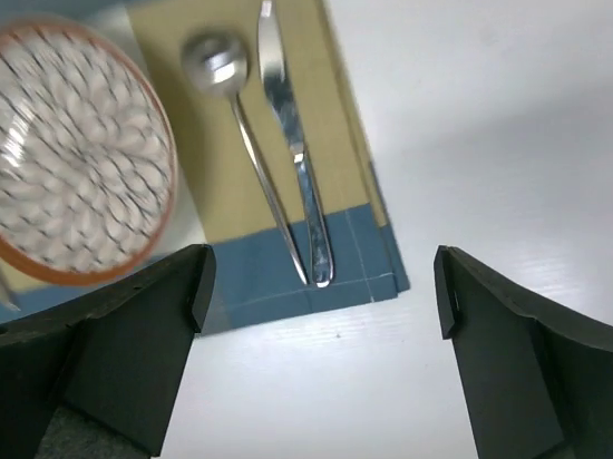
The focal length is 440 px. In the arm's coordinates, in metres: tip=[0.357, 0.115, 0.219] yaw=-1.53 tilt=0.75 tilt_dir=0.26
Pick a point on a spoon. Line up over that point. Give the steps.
Spoon: pixel (214, 58)
Spot straight below the gripper: (385, 190)
Gap right in the image ≈ -0.131 m
Gap up in the image ≈ 0.101 m
Image right, in the arm's axes = (cos(yaw), sin(yaw)) = (cos(-1.53), sin(-1.53)) = (0.041, -0.999)
Image up, in the arm's axes = (-sin(yaw), cos(yaw)) = (0.999, 0.041)
Move = gap right × image right + gap up × image up = -0.131 × (0.041, -0.999) + 0.101 × (0.999, 0.041) = (0.096, 0.135) m
Goal = tip + move = (0.357, 0.115) + (0.096, 0.135) = (0.453, 0.250) m
Distance to move = √(0.096² + 0.135²) = 0.166 m
Lined up before the move (within 0.02 m)? 0.166 ≥ 0.02, so no
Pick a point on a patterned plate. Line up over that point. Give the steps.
Patterned plate: pixel (76, 153)
Spot straight below the gripper: (385, 190)
Gap right in the image ≈ -0.267 m
Gap up in the image ≈ 0.028 m
Image right, in the arm's axes = (cos(yaw), sin(yaw)) = (cos(-1.53), sin(-1.53)) = (0.041, -0.999)
Image up, in the arm's axes = (-sin(yaw), cos(yaw)) = (0.999, 0.041)
Move = gap right × image right + gap up × image up = -0.267 × (0.041, -0.999) + 0.028 × (0.999, 0.041) = (0.017, 0.268) m
Goal = tip + move = (0.357, 0.115) + (0.017, 0.268) = (0.374, 0.383) m
Distance to move = √(0.017² + 0.268²) = 0.269 m
Lined up before the move (within 0.02 m)? 0.269 ≥ 0.02, so no
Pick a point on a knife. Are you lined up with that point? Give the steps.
Knife: pixel (271, 59)
Spot straight below the gripper: (385, 190)
Gap right in the image ≈ -0.088 m
Gap up in the image ≈ 0.101 m
Image right, in the arm's axes = (cos(yaw), sin(yaw)) = (cos(-1.53), sin(-1.53)) = (0.041, -0.999)
Image up, in the arm's axes = (-sin(yaw), cos(yaw)) = (0.999, 0.041)
Move = gap right × image right + gap up × image up = -0.088 × (0.041, -0.999) + 0.101 × (0.999, 0.041) = (0.097, 0.092) m
Goal = tip + move = (0.357, 0.115) + (0.097, 0.092) = (0.454, 0.207) m
Distance to move = √(0.097² + 0.092²) = 0.134 m
Lined up (within 0.02 m)? 0.134 ≥ 0.02, so no
